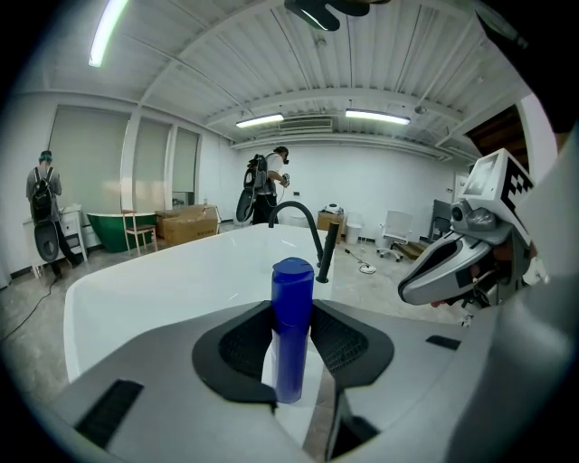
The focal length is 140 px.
Q1. Estimate how far the point at (280, 208) lies from the point at (271, 236) in the physical scene. Answer in a sentence.
A1. The distance separating the point at (271, 236) and the point at (280, 208) is roughly 0.79 metres.

Q2. quick q: the point at (384, 197) farther from cam than the point at (233, 209)?
A2. No.

Q3. Please compute the straight-line distance between the point at (384, 197) and the point at (208, 157). Reply in plain English.
A3. Straight-line distance, the point at (384, 197) to the point at (208, 157): 5.03 metres.

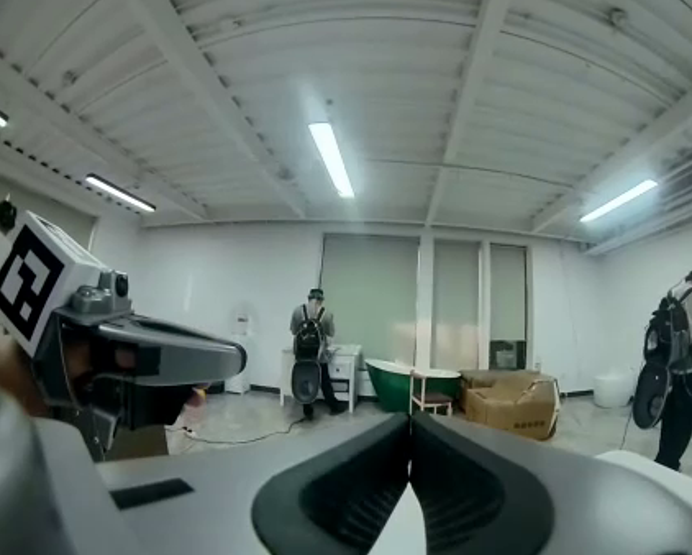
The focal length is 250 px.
Q4. Estimate how far the point at (233, 385) lies from the point at (289, 142) in the physical scene. Answer in a sentence.
A4. The distance separating the point at (289, 142) and the point at (233, 385) is roughly 3.45 metres.

Q5. quick q: the point at (584, 165) farther from cam than the point at (223, 197)?
A5. No.

Q6. Please compute the straight-line distance between the point at (320, 316) and the point at (223, 197). Reply in plain English.
A6. Straight-line distance, the point at (320, 316) to the point at (223, 197): 2.65 metres.

